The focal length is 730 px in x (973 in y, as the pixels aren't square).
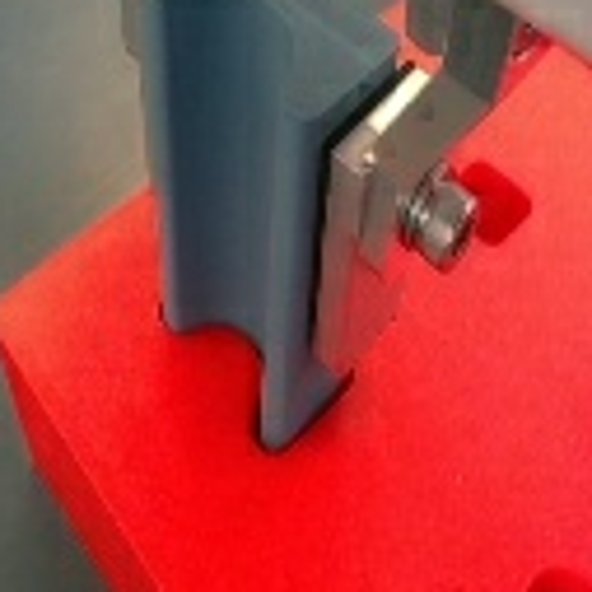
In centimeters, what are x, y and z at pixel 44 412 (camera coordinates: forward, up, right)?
(15.8, -2.0, -5.7)

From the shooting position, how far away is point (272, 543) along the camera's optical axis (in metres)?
0.142

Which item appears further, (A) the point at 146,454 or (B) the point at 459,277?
(B) the point at 459,277

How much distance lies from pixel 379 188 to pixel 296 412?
4.8cm

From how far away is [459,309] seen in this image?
0.174m

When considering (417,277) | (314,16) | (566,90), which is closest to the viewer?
(314,16)

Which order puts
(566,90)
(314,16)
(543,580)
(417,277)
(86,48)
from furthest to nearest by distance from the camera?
(86,48)
(566,90)
(417,277)
(543,580)
(314,16)

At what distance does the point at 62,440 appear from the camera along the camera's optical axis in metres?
0.152

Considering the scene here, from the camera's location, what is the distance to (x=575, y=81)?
21.9cm

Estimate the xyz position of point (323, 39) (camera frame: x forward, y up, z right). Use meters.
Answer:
(0.120, 0.031, 0.004)

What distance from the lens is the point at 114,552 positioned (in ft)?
0.525

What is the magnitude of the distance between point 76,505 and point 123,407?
0.110 feet

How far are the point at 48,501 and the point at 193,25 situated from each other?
118 millimetres

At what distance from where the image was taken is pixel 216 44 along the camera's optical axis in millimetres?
129

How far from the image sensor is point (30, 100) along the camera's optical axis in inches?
11.10

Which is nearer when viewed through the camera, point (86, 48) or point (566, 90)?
point (566, 90)

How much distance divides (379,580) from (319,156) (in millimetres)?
63

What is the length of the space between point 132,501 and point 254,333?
0.125 ft

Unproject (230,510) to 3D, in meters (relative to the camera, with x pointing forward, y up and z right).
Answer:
(0.145, -0.033, -0.013)

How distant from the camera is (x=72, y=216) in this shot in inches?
9.95

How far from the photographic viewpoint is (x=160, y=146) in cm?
13.7
